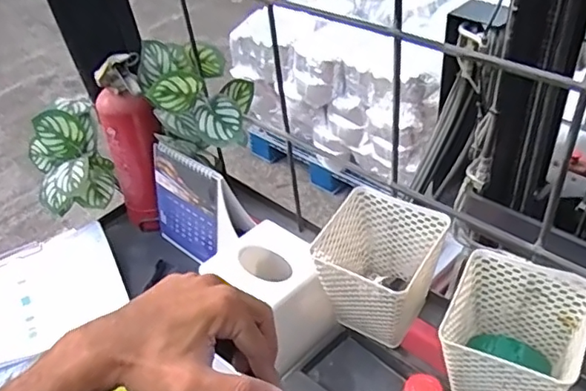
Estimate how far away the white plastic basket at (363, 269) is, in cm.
66.5
